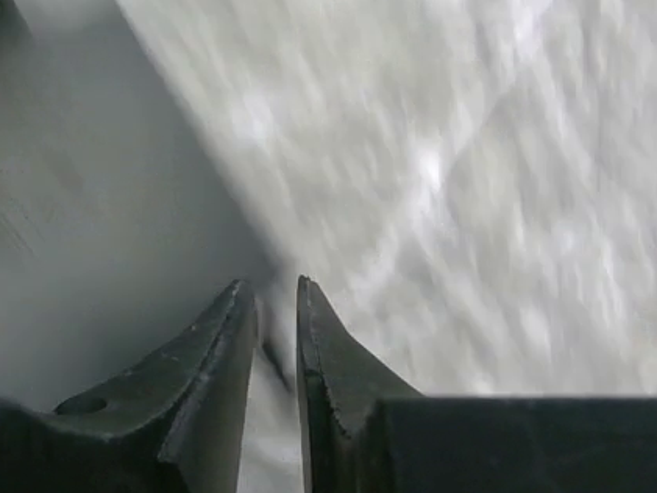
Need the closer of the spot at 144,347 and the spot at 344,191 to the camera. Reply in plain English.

Pretty sure it's the spot at 144,347.

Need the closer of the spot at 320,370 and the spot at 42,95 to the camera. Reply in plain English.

Pretty sure it's the spot at 320,370.

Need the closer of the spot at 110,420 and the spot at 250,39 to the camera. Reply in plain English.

Pretty sure it's the spot at 110,420.

